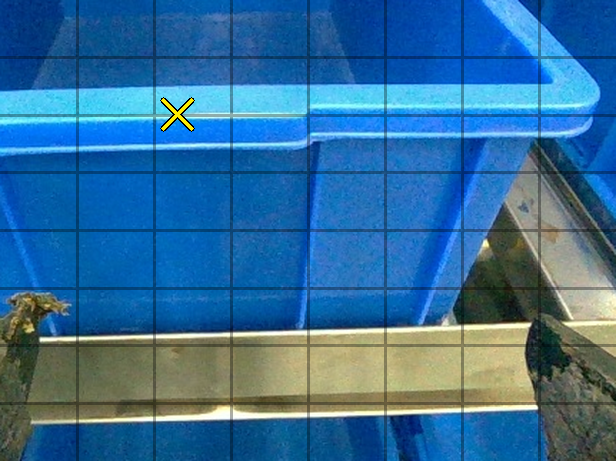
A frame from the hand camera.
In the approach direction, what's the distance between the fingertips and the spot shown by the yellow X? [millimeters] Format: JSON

{"answer_mm": 115}

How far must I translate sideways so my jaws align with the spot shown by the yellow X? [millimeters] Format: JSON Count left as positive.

{"left_mm": 29}

